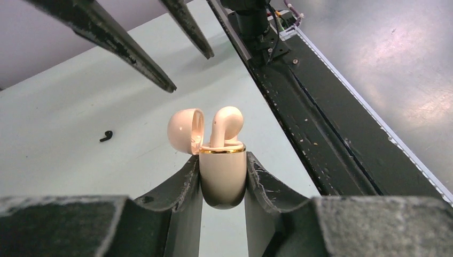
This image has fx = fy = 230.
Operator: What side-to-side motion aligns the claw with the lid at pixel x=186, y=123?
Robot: It comes to 1.7 cm to the left.
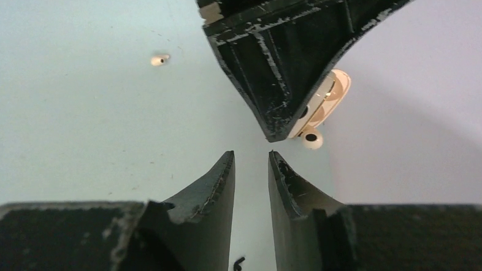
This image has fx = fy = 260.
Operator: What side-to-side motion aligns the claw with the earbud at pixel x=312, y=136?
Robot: It comes to 4.2 cm to the right.
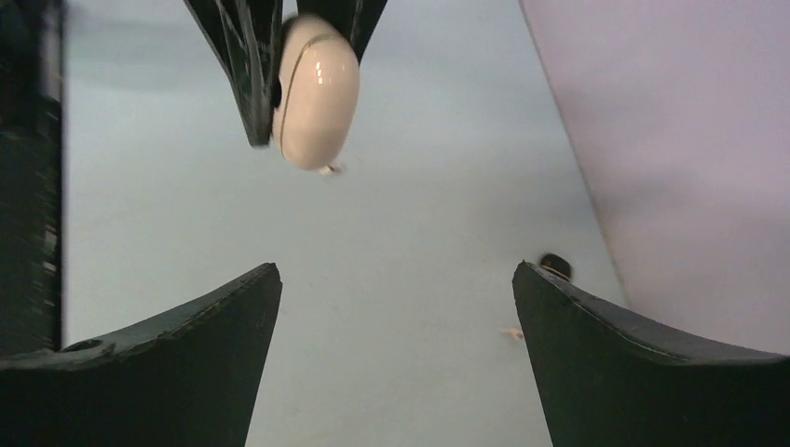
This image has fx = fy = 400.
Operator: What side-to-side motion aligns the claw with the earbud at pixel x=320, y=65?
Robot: It comes to 2.5 cm to the left.
